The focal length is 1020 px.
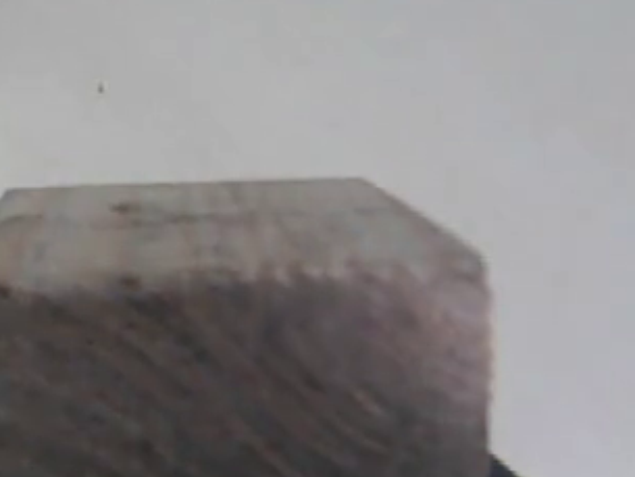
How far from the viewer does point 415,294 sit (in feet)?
0.29

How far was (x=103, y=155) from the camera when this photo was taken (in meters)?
0.25

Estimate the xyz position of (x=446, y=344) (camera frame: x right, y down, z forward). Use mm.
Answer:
(11, 9, 89)

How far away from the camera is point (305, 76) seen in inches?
10.38

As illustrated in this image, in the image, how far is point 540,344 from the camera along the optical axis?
0.962 ft

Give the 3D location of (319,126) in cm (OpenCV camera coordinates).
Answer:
(0.0, -2.9, 26.6)

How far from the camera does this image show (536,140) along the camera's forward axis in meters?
0.29

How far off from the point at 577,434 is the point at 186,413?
0.763 ft

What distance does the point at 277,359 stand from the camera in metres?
0.09

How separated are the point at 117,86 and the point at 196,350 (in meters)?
0.17

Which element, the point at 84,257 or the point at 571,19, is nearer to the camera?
the point at 84,257

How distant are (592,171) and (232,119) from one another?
103 mm

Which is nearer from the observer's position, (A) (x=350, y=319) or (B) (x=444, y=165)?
(A) (x=350, y=319)

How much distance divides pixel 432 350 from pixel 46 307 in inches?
1.29

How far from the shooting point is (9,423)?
83 mm

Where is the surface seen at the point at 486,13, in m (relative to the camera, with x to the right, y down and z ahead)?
(0.044, -0.060, 0.279)

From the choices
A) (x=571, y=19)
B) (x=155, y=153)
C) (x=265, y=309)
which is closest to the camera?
(x=265, y=309)

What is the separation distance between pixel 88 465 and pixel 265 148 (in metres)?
0.18

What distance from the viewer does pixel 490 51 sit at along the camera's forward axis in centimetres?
28.1

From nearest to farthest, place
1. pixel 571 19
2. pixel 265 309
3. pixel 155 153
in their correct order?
1. pixel 265 309
2. pixel 155 153
3. pixel 571 19

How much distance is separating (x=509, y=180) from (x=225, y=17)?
8.9 cm

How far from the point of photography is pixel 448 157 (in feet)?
0.92

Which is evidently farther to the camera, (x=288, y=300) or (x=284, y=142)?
(x=284, y=142)
